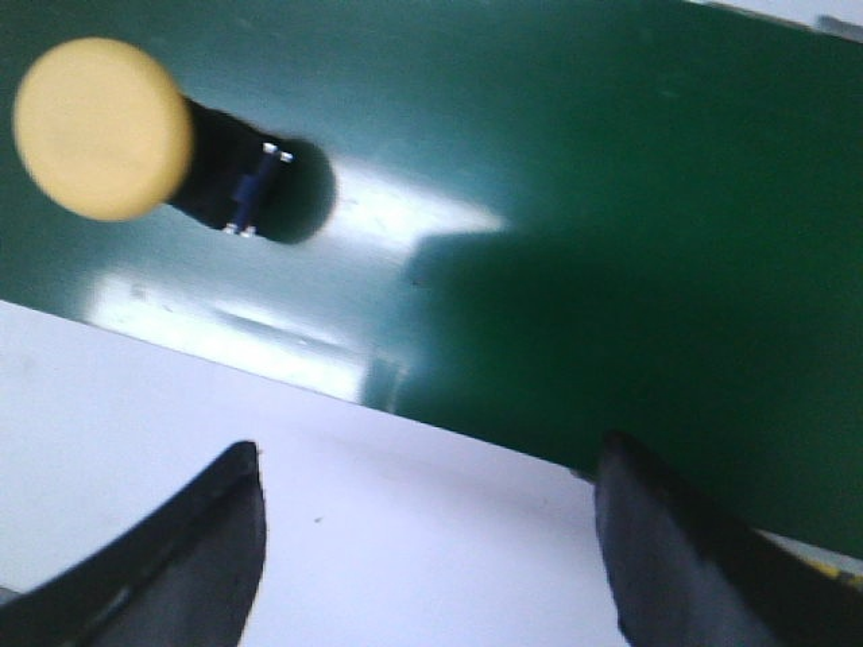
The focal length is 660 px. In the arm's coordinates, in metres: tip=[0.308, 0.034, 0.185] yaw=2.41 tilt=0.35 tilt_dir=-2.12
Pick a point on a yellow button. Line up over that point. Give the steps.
Yellow button: at (103, 120)
Spot straight below the gripper: (461, 402)
Offset right in the image ≈ -0.073 m
Offset up in the image ≈ 0.074 m
Image right, in the arm's axes = (cos(yaw), sin(yaw)) = (cos(2.41), sin(2.41)) = (-0.744, 0.668)
Image up, in the arm's axes = (-sin(yaw), cos(yaw)) = (-0.668, -0.744)
Move = offset right × image right + offset up × image up = -0.073 × (-0.744, 0.668) + 0.074 × (-0.668, -0.744) = (0.005, -0.104) m
Goal = tip + move = (0.308, 0.034) + (0.005, -0.104) = (0.313, -0.070) m
Distance to move = √(0.005² + (-0.104)²) = 0.104 m
Lined up already (within 0.02 m)? 0.104 ≥ 0.02, so no
